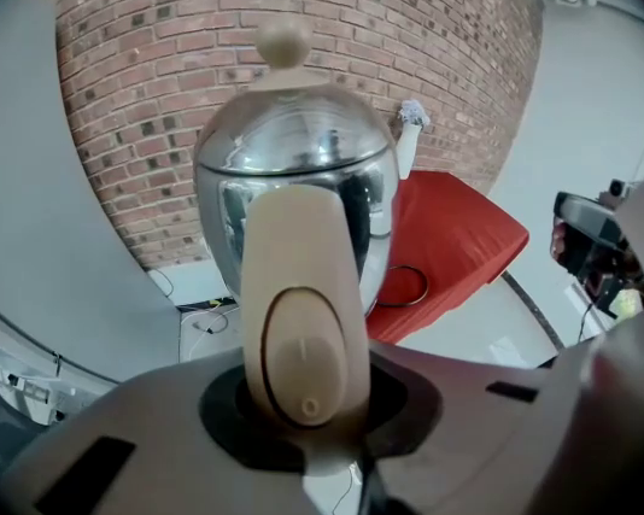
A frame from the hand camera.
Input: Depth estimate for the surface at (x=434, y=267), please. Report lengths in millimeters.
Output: 387 millimeters
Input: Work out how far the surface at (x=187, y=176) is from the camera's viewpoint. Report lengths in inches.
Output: 20 inches
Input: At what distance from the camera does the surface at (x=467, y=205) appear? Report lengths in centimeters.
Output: 65 centimeters
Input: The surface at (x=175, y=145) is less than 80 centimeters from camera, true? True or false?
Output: true
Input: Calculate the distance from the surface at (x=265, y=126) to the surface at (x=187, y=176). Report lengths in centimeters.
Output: 67 centimeters
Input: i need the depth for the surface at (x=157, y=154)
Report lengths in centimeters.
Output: 41 centimeters
